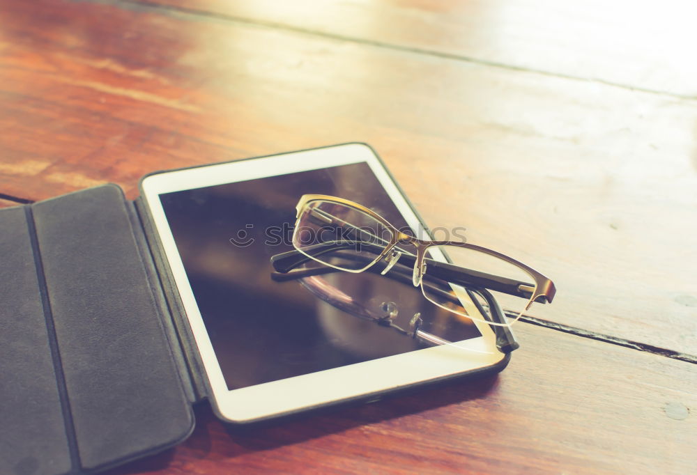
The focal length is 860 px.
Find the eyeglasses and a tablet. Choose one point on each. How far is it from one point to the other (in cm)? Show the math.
Eyeglasses: pixel (426, 261), depth ≈ 44.5 cm
Tablet: pixel (289, 316), depth ≈ 41.9 cm
Difference across the image ≈ 7.4 cm
Depth difference = 44.5 - 41.9 = 2.6 cm
Straight-line distance = √(difference across the image² + depth difference²) = √(7.4² + 2.6²) = 7.8 cm
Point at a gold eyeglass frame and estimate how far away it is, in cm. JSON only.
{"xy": [420, 244], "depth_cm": 44.8}
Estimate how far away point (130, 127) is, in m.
0.54
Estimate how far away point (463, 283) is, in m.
0.43
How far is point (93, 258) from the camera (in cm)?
43.0
